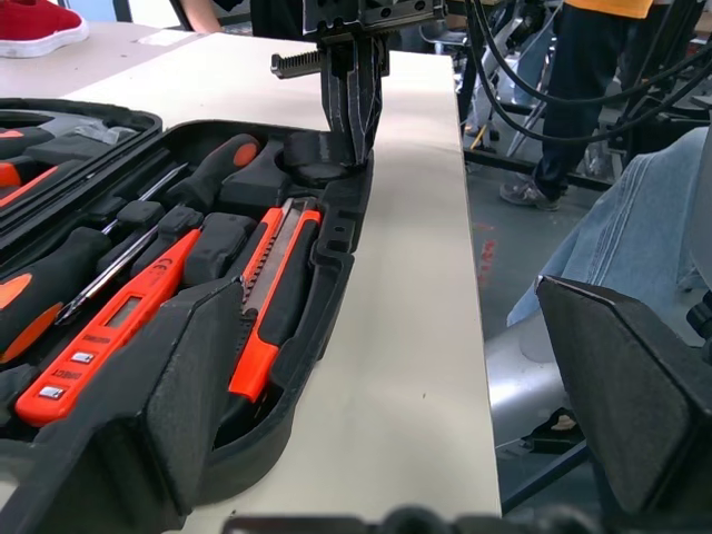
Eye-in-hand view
Point x=646, y=274 or point x=52, y=422, farther from camera? Reply in plain English.
As for point x=646, y=274 and point x=52, y=422, the farther away is point x=646, y=274.
depth from camera for point x=463, y=336
I need it in meters. Roughly is fine. Reply in plain English.
Along the camera's viewing axis, point x=463, y=336 is 0.19 m out.
What's the distance from my viewpoint to point x=579, y=405? I need it in meters. Roughly is fine. Reply in plain English.
Along the camera's viewing axis, point x=579, y=405 is 0.08 m out.
Now determine: point x=23, y=136 or point x=620, y=283, which is farther from the camera? Reply in plain English.
Of point x=23, y=136 and point x=620, y=283, the one with the larger depth is point x=620, y=283.
Guess how far point x=220, y=483 is from the lens. I need it in meters. Roughly is fine. Reply in plain English.
The distance between the lens and point x=220, y=483 is 0.12 m.
Now find how far point x=646, y=274 is from point x=23, y=136. I need it in meters. Roughly is fine. Reply in plain English.
The Euclidean distance from point x=23, y=136 to point x=646, y=274 measures 0.80 m.
